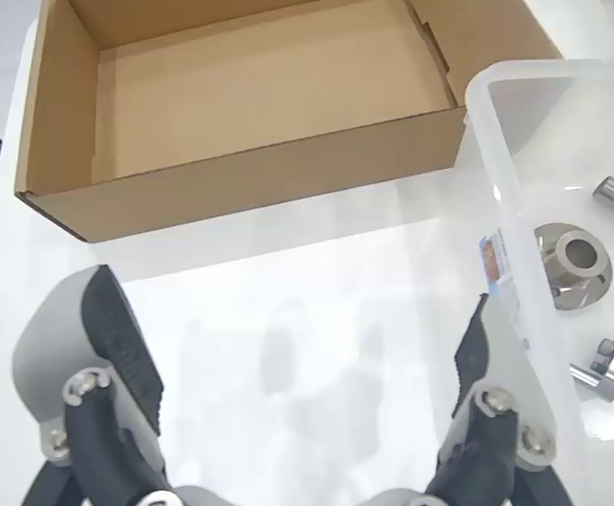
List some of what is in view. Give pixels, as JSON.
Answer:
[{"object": "small sticker", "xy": [497, 263]}, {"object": "clear tray", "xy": [563, 70]}]

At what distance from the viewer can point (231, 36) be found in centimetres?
34.0

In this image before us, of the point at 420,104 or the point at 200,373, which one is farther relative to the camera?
the point at 420,104

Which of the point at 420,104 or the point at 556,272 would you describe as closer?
the point at 556,272

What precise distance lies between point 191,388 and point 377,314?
0.13m

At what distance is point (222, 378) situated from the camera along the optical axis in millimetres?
224

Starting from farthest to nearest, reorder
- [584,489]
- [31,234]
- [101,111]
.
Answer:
1. [101,111]
2. [31,234]
3. [584,489]

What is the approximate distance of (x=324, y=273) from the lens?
0.819 ft

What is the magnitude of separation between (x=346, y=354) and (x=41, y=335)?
0.583 feet

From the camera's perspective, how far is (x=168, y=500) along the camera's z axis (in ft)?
0.19

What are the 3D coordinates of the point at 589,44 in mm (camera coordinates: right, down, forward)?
(234, -173, 322)

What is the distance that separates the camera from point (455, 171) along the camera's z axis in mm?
273

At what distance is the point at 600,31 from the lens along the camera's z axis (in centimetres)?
32.6

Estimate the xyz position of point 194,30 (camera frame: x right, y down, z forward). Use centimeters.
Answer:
(-10.4, -20.6, 34.4)

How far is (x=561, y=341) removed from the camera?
0.15m

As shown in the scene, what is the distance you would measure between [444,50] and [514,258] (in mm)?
230

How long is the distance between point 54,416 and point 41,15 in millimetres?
306

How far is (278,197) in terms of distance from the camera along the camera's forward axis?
264 mm
